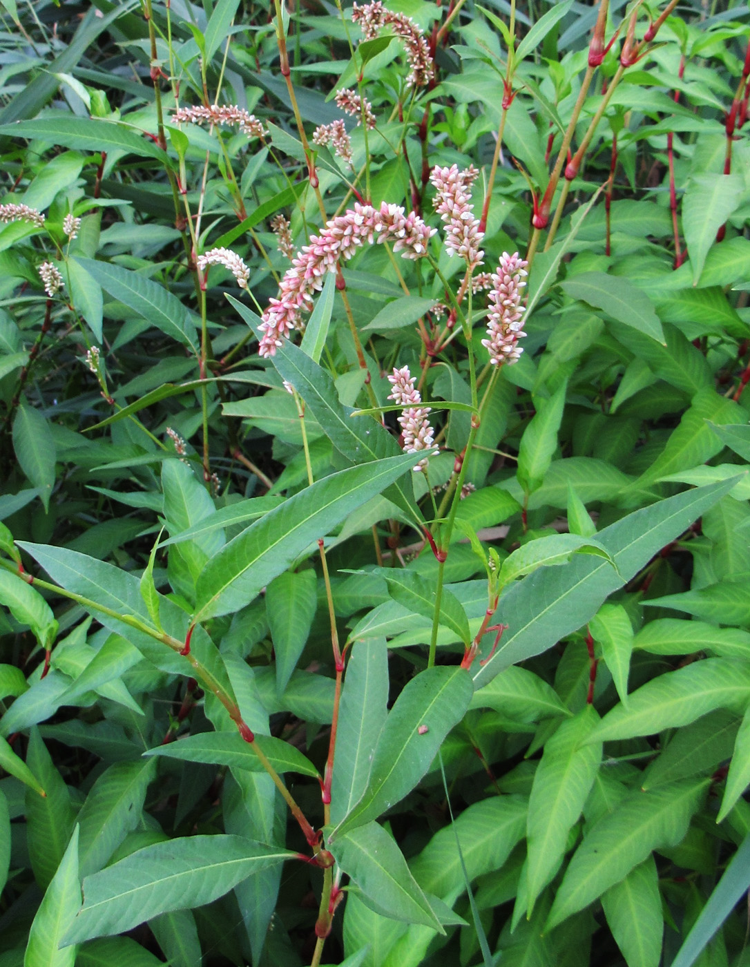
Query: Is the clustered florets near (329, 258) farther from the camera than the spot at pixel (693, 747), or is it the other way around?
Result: the spot at pixel (693, 747)
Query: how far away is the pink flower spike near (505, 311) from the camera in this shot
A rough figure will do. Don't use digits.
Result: thirty-three centimetres
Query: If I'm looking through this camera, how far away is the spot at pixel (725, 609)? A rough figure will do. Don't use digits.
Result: forty-one centimetres
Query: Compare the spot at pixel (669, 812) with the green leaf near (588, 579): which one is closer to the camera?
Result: the green leaf near (588, 579)
